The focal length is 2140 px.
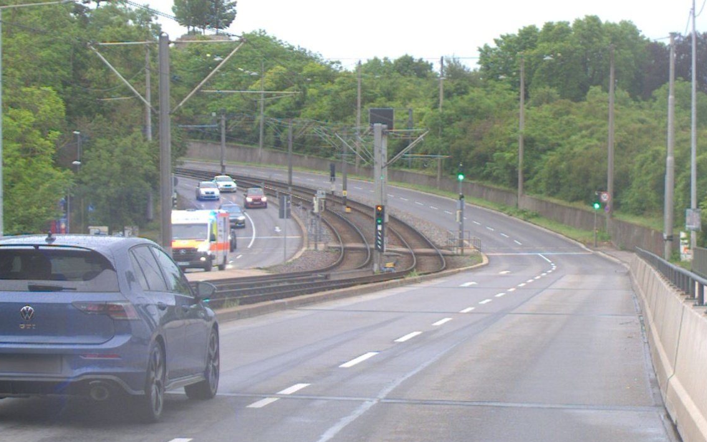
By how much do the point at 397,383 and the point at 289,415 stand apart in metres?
3.95

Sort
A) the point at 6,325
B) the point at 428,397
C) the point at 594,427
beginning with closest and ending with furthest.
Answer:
the point at 6,325 < the point at 594,427 < the point at 428,397

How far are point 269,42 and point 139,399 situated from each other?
36667 mm

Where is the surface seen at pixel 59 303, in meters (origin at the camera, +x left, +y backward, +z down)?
(2.10, -15.20, 0.58)

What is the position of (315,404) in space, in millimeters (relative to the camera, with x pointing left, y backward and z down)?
(326, -18343, 1568)

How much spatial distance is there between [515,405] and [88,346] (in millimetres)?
4807

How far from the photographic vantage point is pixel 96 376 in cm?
1517

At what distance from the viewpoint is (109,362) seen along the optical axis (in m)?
15.2

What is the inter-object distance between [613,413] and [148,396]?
4369 millimetres

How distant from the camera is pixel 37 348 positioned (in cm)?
1521

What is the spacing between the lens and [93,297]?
1527 cm

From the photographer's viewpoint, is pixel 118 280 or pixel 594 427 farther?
pixel 594 427

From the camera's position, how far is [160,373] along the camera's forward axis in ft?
52.5

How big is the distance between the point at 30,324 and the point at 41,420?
4.17 feet

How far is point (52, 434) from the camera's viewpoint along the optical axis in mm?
15173

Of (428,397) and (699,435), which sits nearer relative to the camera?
(699,435)

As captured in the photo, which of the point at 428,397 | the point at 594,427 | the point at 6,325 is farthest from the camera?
the point at 428,397

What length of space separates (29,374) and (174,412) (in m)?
2.53

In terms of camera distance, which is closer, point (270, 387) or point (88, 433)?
point (88, 433)

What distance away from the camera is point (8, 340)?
15.2m

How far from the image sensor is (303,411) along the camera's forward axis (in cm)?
1756

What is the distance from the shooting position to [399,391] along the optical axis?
20180mm

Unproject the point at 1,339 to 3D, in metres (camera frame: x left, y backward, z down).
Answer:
(2.53, -15.27, 0.84)
